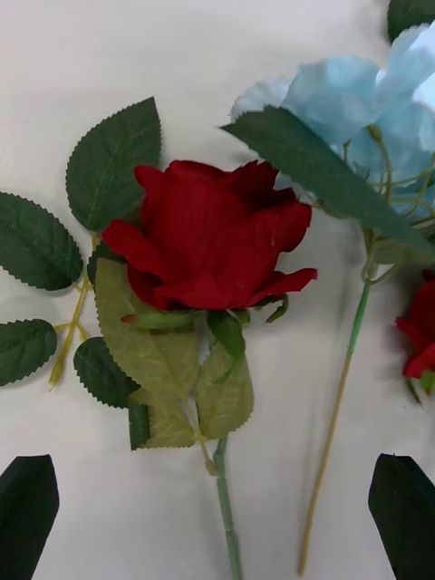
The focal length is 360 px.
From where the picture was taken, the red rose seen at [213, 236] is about 0.133 m away.
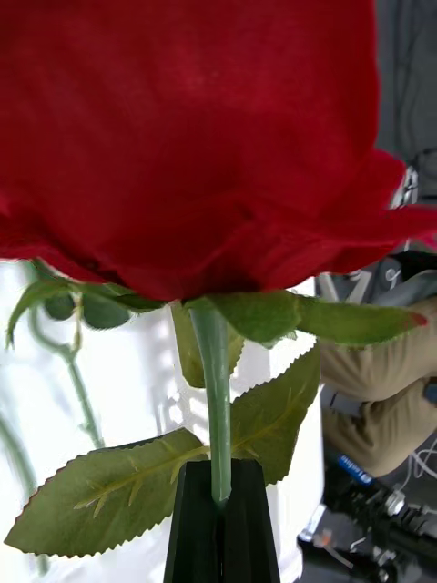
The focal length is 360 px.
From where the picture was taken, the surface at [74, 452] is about 0.265 m away.
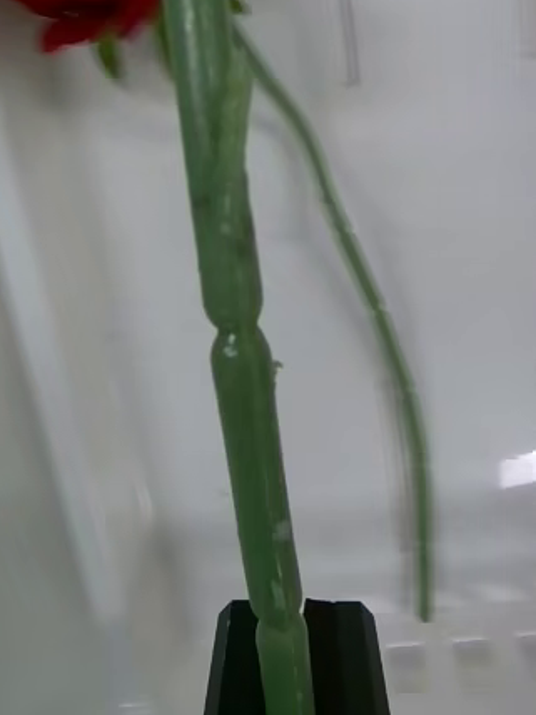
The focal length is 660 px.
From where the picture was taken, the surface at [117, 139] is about 0.226 m away.
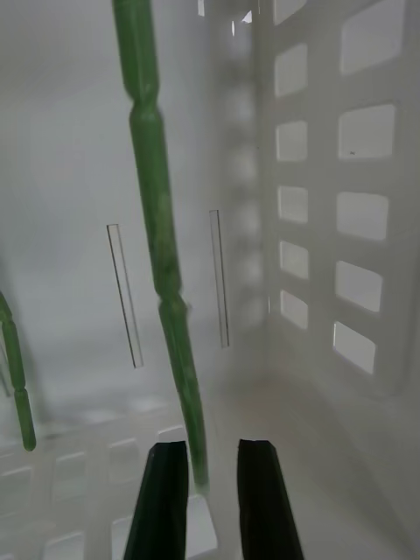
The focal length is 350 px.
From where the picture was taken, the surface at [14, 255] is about 0.149 m away.
